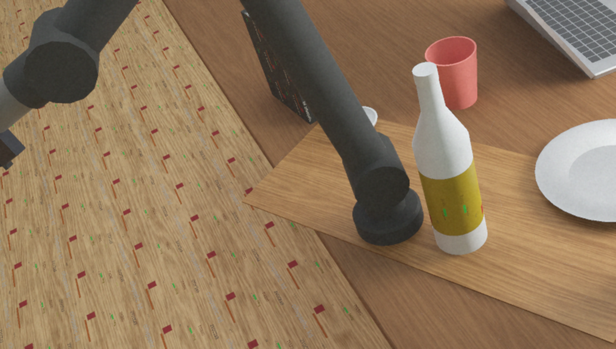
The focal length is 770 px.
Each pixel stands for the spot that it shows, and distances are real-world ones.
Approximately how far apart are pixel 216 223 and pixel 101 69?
145.1 cm

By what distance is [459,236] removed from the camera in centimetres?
108.4

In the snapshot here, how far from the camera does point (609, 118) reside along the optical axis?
4.059 feet

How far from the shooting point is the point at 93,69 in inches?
34.54

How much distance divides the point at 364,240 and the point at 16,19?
3.881 meters

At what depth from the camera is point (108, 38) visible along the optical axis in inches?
35.06

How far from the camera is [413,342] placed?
1.023 m

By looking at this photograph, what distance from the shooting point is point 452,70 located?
4.247 ft

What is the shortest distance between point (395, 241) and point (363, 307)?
1039mm

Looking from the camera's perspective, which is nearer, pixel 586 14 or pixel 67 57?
pixel 67 57

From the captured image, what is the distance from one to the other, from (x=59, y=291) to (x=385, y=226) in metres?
1.741

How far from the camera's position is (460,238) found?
3.562ft

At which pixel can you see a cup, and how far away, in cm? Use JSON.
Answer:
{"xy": [458, 74], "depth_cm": 130.2}

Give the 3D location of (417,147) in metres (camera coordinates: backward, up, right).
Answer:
(-1.008, 0.036, 0.144)

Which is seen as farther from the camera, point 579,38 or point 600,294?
point 579,38

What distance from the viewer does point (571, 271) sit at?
3.387ft

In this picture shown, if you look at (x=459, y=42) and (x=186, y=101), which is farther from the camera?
(x=186, y=101)

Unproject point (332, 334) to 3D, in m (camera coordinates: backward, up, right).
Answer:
(-2.112, -0.441, 0.067)
